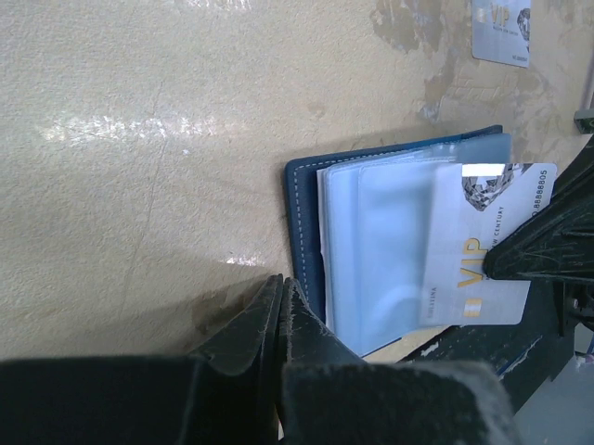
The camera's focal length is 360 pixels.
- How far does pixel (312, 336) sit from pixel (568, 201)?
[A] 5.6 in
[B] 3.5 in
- A
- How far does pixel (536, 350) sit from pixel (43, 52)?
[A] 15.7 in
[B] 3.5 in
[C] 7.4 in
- A
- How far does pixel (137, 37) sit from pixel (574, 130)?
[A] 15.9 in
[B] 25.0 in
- A
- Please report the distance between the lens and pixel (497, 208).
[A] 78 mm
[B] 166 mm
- B
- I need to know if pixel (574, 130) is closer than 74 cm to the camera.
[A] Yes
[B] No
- A
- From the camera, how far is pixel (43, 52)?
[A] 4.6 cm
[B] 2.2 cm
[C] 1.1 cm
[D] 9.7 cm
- D
